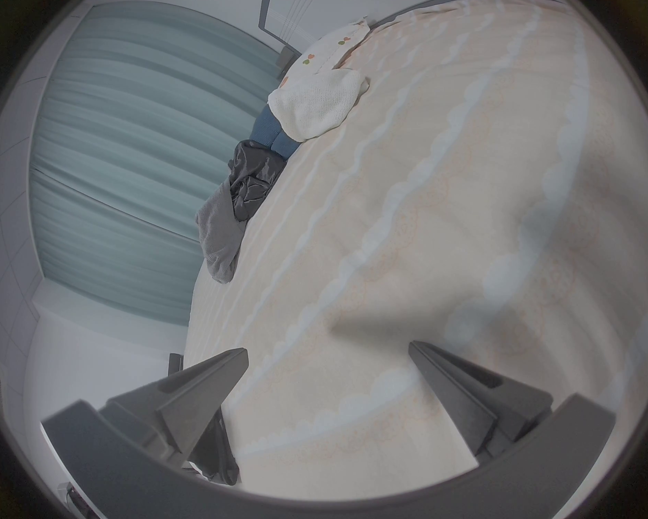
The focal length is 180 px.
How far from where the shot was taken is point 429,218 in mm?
94

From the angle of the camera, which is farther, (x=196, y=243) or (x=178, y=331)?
(x=178, y=331)

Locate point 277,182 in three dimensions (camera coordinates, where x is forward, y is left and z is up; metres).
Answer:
(0.340, 0.095, 0.155)

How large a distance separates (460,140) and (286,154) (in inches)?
13.00

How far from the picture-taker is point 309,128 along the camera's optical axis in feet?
0.82

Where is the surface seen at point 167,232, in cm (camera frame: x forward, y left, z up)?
(132.6, 145.3, 25.7)

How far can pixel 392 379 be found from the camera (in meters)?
0.08

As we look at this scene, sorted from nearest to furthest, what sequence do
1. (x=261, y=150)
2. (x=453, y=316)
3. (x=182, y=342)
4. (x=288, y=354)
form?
(x=453, y=316) → (x=288, y=354) → (x=261, y=150) → (x=182, y=342)

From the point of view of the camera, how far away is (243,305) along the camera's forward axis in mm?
268

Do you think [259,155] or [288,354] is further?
[259,155]

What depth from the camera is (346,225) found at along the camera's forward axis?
14.5 cm

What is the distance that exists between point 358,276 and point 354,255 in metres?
0.02

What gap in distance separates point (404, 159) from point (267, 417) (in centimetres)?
27.0

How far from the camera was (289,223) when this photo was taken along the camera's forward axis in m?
0.23

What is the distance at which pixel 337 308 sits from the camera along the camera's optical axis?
0.13 metres

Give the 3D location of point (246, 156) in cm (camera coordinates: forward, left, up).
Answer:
(31.6, 15.7, 21.0)

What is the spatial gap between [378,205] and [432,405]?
128 millimetres

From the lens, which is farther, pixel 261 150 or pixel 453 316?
pixel 261 150

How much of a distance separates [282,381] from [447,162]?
21.8 cm

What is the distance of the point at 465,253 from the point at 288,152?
36.3 cm

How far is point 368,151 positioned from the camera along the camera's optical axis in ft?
0.50

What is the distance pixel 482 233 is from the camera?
0.230 feet

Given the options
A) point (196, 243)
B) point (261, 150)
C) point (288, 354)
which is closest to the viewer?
point (288, 354)
